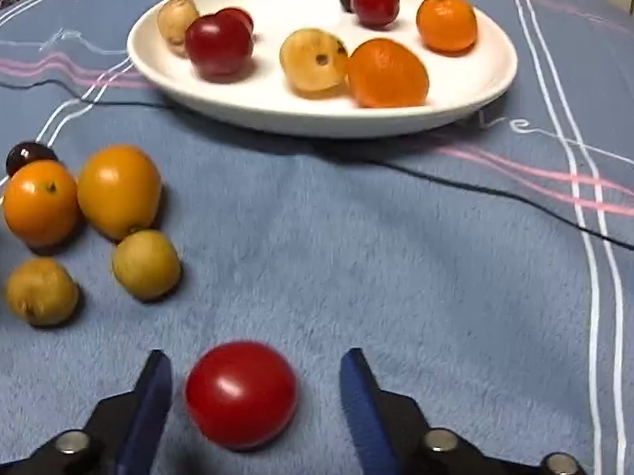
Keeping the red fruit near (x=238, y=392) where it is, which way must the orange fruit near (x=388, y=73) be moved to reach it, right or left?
Left.
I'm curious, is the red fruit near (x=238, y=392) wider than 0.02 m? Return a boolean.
True
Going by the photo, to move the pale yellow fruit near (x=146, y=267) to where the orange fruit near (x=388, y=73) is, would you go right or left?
Right.
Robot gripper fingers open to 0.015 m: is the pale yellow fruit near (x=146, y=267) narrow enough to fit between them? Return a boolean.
False
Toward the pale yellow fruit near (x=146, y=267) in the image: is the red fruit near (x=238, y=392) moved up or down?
Up.
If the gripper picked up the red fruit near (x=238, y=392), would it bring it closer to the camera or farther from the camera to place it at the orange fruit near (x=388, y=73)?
Farther.
